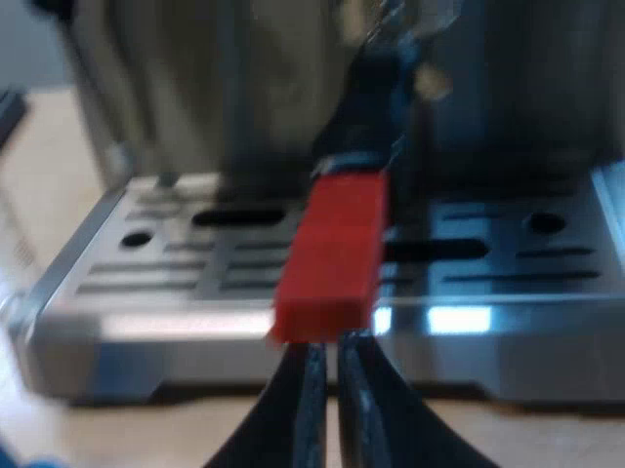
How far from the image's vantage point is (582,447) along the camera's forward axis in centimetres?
26.1

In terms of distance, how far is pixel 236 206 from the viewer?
35.4 centimetres

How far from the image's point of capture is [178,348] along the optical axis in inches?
11.29

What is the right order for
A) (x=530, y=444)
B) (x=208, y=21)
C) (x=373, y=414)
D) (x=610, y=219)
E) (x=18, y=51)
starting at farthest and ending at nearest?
(x=18, y=51), (x=208, y=21), (x=610, y=219), (x=530, y=444), (x=373, y=414)

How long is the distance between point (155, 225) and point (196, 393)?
0.329 feet

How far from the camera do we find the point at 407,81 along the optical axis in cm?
20.5

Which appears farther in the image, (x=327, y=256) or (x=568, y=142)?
(x=568, y=142)

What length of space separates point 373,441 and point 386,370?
0.70 inches

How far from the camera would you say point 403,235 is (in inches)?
12.01

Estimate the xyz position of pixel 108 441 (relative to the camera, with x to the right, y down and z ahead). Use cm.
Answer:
(-10.8, 10.0, 30.7)

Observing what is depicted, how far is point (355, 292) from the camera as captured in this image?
0.13 metres

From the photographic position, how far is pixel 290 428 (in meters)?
0.08

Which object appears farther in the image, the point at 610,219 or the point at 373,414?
the point at 610,219

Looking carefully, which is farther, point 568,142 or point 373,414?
point 568,142

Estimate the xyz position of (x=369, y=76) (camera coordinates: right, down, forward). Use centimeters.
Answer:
(1.6, -5.7, 20.2)

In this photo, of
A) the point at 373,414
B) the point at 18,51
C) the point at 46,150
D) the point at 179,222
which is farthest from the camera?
the point at 18,51

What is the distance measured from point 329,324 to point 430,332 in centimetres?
14.1

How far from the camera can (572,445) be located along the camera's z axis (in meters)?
0.26

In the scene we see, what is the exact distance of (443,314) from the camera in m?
0.26

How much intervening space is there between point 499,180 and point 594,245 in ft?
0.23

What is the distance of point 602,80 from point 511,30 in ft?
0.18

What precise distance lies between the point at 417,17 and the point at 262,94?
126 mm

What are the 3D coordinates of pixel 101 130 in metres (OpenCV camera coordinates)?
(-0.136, -0.071, 0.372)
